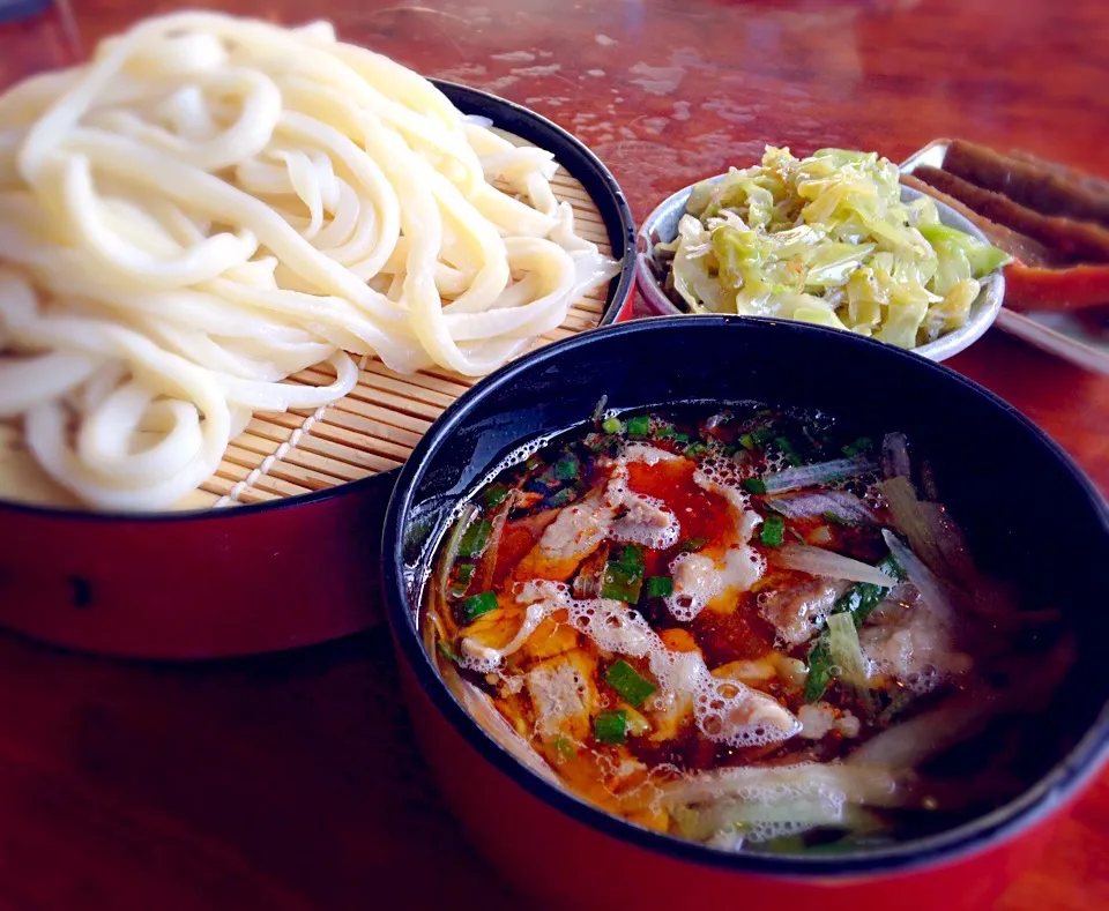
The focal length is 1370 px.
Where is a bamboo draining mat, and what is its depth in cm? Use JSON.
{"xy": [371, 410], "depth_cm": 31.7}
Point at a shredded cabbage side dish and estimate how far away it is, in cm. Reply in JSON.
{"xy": [825, 249], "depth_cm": 39.6}
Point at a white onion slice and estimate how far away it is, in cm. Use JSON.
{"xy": [830, 565], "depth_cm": 28.3}
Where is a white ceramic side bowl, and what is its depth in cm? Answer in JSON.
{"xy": [930, 351], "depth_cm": 36.6}
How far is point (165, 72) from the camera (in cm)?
34.2
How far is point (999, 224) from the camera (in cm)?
44.6
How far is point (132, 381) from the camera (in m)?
0.312
